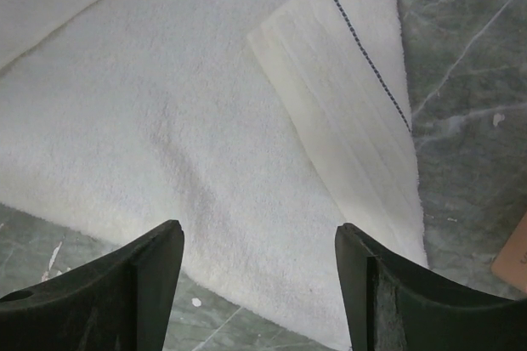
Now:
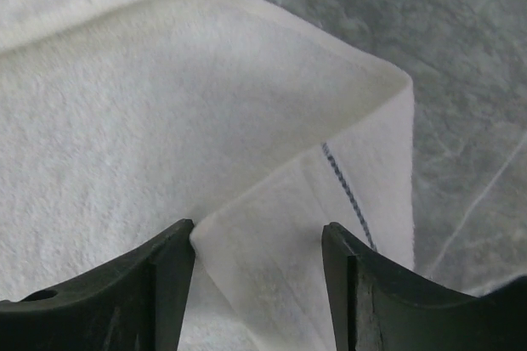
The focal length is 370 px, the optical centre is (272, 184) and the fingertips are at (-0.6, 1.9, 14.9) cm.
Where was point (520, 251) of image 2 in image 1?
out of view
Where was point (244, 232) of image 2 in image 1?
[281, 30]
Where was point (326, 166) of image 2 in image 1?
out of view
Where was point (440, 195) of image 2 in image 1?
[440, 30]
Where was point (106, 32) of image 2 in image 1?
out of view
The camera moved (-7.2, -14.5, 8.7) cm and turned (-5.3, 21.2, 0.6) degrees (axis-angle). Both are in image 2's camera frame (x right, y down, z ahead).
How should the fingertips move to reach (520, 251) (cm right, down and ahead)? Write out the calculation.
Match in image 1: out of view, so can't triangulate
Depth by eye ≈ 22.6 cm
Right of the camera ≈ 15.3 cm
Down from the camera ≈ 4.2 cm
Offset = (right, down, depth) − fingertips = (15.3, 4.2, 22.6) − (-0.6, 1.9, 14.9) = (15.9, 2.3, 7.7) cm
Between the fingers? no
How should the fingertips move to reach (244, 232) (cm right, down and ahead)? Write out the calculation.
Match in image 1: (281, 30)
Lens distortion: small
Without the rotation = (281, 30) rotated by (5.3, -21.2, -0.6) degrees = (134, -23)
Shift in y = -23 − 232 = -255 px
Pixels from centre = -23 − 184 = -207 px
Depth = (focal length × move down − pixels from centre × move ahead) ÷ shift = (370 × (-14.5) − (-207) × 8.7) ÷ (-255) = (-5365 − (-1800.9)) ÷ (-255) = -3564.1 ÷ (-255) = 14.0 cm
Right of the camera = (x − centre x) × depth ÷ focal length = (244 − 272) × 14.0 ÷ 370 = -1.1 cm
Down from the camera = (y − centre y) × depth ÷ focal length = (232 − 184) × 14.0 ÷ 370 = 1.8 cm
Offset = (right, down, depth) − fingertips = (-1.1, 1.8, 14.0) − (-0.6, 1.9, 14.9) = (-0.5, -0.1, -0.9) cm
Between the fingers? yes
